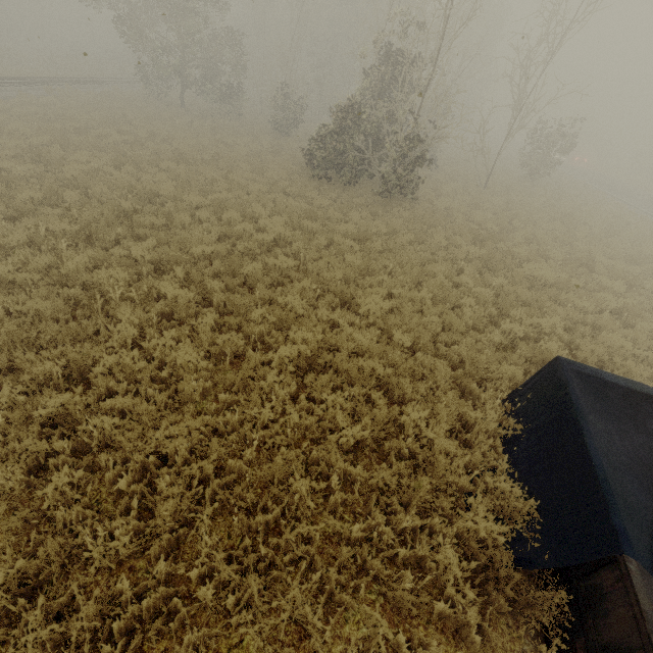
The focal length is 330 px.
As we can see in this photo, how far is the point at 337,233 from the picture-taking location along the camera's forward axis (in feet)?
34.7

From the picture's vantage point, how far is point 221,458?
4.48 m

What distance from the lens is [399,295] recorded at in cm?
898

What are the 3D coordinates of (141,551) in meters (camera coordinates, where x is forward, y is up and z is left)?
(3.75, -2.58, 2.12)

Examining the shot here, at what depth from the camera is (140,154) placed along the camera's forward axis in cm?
1499

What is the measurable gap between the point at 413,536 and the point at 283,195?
12.7 m

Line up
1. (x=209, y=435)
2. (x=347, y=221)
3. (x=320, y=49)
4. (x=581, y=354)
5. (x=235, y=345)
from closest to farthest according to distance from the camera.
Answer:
1. (x=209, y=435)
2. (x=235, y=345)
3. (x=581, y=354)
4. (x=347, y=221)
5. (x=320, y=49)

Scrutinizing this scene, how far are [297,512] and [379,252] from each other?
28.1ft

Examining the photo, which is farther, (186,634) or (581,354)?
(581,354)

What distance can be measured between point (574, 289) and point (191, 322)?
1190cm

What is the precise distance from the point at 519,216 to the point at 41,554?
1965 cm

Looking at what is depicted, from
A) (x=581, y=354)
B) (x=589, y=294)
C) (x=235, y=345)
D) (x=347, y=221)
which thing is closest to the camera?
(x=235, y=345)

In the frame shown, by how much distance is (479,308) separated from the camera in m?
8.35

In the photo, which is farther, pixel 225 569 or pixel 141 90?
pixel 141 90

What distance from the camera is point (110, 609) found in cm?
333

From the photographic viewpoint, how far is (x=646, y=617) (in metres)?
2.71

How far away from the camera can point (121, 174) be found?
1202 cm

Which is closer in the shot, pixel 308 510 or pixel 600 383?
pixel 308 510

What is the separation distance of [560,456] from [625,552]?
1.37m

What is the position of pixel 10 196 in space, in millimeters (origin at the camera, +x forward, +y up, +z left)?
(9641, 3841, 9324)

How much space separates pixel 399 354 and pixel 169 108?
2911 cm
